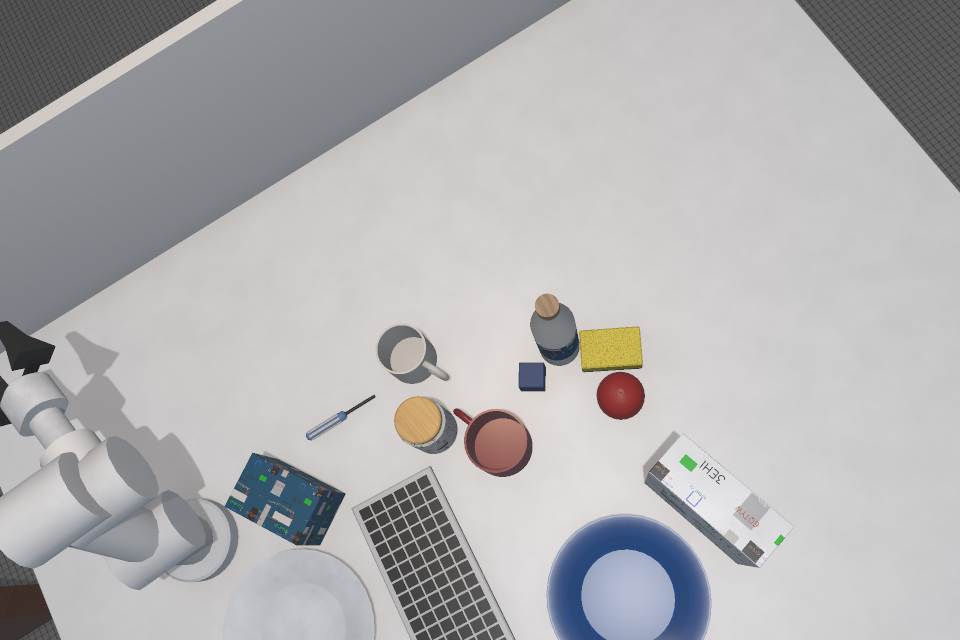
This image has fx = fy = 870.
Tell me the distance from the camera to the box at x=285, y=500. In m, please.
1.20 metres.
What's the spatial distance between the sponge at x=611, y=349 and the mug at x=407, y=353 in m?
0.31 metres.
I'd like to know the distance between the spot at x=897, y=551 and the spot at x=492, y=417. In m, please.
0.57 metres.
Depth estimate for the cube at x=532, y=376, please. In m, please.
1.25 metres.
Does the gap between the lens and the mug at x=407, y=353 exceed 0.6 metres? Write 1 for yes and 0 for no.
1
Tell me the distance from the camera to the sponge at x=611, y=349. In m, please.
1.25 metres.
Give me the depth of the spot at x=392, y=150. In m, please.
1.42 metres.
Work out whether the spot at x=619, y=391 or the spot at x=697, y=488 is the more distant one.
The spot at x=619, y=391.
